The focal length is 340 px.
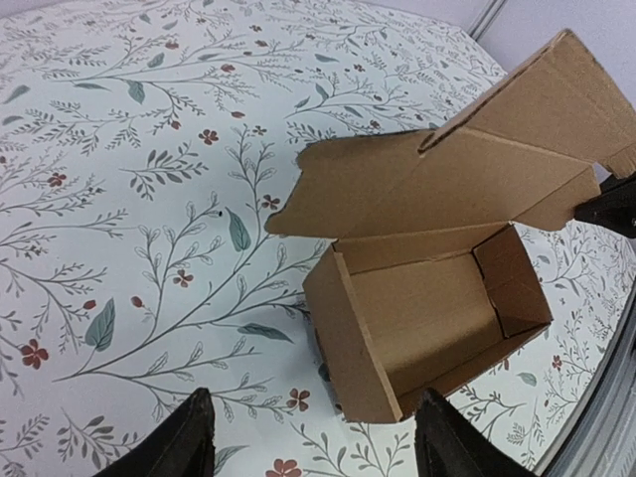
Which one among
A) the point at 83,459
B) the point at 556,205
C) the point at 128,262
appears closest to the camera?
the point at 83,459

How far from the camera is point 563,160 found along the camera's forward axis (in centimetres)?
15.2

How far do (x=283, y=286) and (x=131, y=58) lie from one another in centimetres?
28.2

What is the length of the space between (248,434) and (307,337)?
0.072 metres

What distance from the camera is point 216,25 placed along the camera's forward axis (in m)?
0.354

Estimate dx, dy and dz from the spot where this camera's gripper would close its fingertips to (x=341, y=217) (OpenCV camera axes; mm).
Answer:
(12, -60, 61)

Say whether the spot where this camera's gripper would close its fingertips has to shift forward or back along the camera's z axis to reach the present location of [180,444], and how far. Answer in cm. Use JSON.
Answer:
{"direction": "back", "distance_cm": 2.7}

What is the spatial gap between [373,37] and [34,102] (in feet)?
1.530

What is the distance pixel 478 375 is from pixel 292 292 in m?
0.135

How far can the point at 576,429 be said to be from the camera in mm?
242

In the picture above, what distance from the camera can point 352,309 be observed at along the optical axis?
0.522 feet

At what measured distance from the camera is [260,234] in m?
0.236

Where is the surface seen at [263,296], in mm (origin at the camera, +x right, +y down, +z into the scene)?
(-33, 41, 214)

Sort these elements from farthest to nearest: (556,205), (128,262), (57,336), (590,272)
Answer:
(590,272) → (556,205) → (128,262) → (57,336)

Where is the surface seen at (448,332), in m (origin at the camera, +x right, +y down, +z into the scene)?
(0.104, 0.077, 0.243)

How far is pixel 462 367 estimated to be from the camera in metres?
0.225

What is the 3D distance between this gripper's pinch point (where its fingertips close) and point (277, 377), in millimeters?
107

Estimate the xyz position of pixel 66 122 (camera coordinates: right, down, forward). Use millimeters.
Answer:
(-211, -94, 224)

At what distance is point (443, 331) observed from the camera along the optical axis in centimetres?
24.2

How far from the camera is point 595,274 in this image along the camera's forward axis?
0.376 m

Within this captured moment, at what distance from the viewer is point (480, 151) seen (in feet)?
0.405

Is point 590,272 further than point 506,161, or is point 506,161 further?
point 590,272

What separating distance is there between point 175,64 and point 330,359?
1.012 feet

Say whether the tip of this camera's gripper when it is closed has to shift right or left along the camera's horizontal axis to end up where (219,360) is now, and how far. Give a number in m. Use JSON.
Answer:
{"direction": "left", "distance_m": 0.057}

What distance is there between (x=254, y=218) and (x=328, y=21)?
1.248 feet

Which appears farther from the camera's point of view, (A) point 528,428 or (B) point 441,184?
(A) point 528,428
